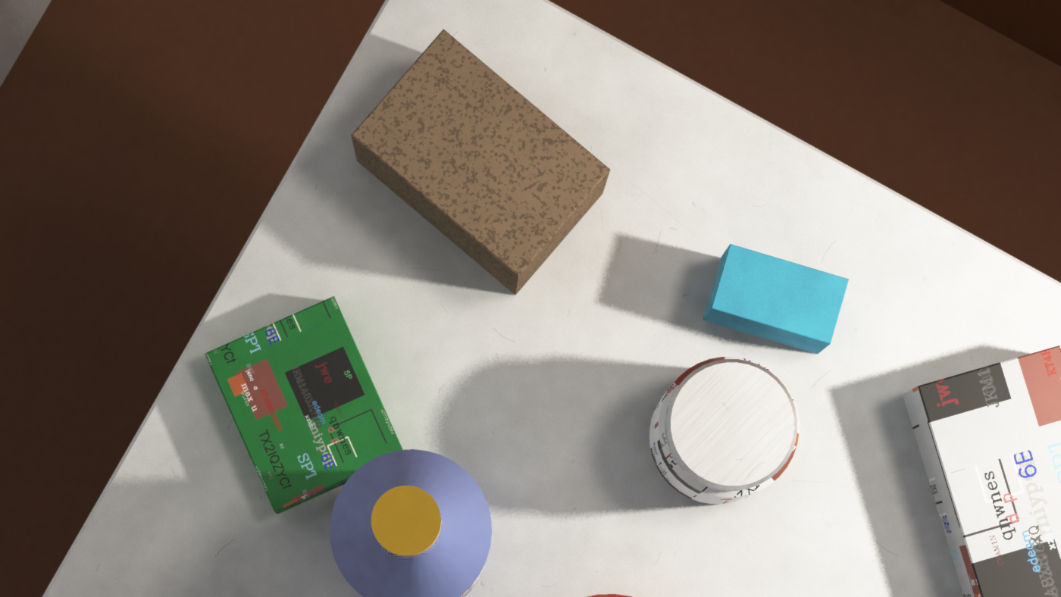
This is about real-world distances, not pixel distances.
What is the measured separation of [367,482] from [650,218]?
0.30 metres

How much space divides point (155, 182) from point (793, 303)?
101.3cm

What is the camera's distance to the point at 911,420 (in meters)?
1.57

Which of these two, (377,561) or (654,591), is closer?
(377,561)

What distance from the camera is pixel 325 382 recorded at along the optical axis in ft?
5.06

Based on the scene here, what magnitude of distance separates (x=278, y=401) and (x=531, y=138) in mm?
194

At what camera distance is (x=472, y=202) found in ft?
4.91

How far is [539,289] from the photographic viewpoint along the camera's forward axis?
1577mm

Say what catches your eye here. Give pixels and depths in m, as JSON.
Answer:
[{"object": "box", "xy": [479, 161], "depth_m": 1.499}]

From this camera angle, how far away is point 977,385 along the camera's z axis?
1.52m

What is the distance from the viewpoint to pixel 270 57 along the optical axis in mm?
2442

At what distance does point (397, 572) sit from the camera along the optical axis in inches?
52.51

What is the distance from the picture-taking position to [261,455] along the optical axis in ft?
5.04

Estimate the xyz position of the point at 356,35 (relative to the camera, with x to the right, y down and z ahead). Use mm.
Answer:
(-145, -219, 2446)

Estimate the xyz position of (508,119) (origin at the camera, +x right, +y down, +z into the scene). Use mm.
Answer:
(-11, -92, 1502)

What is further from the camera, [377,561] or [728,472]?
[728,472]

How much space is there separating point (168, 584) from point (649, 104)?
364 millimetres

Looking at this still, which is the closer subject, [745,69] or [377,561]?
[377,561]
